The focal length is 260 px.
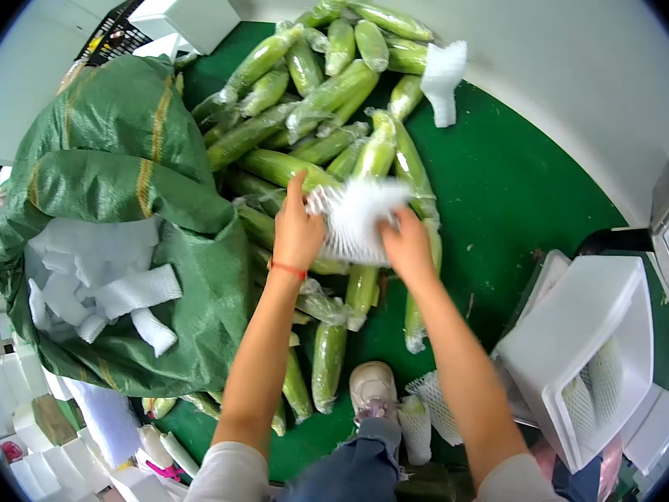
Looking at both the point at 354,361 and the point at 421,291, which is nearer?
the point at 421,291

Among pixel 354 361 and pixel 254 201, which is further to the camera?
pixel 354 361

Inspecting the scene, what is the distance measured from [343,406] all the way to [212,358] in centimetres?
31.3

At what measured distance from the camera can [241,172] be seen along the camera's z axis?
1.510ft

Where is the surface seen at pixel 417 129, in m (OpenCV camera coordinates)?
(0.172, -0.253, 0.476)

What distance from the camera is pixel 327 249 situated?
35.7 centimetres

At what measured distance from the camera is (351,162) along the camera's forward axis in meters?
0.446

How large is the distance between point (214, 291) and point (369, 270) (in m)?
0.261

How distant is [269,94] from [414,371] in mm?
625

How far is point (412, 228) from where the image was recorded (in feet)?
1.088

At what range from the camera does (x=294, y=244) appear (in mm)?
319

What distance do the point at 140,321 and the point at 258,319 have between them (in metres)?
0.344

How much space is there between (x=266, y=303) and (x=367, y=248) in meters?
0.151

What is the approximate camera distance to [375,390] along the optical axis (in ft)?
1.444

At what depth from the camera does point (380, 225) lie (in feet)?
1.126

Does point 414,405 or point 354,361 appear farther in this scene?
point 354,361

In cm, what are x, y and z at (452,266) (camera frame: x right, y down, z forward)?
(23.4, 3.1, 47.5)

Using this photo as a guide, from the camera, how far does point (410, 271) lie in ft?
1.042

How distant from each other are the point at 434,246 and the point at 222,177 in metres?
0.457

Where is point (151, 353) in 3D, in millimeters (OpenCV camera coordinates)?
(-386, 216, 410)

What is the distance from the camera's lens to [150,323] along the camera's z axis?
1.375 feet
